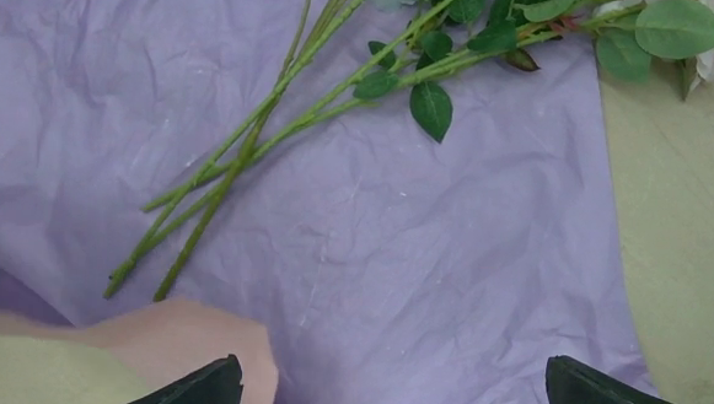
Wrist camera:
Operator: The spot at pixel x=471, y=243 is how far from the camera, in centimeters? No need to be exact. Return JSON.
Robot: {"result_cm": 37}
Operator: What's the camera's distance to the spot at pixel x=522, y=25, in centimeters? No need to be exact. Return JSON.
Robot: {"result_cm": 36}
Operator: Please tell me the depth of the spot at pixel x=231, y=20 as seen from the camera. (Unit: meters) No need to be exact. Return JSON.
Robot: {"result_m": 0.41}
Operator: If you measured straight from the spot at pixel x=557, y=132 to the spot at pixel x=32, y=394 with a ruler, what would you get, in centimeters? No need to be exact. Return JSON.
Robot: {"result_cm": 42}
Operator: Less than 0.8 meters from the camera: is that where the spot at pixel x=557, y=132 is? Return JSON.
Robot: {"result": true}
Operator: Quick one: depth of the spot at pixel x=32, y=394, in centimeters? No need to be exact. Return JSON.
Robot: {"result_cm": 40}
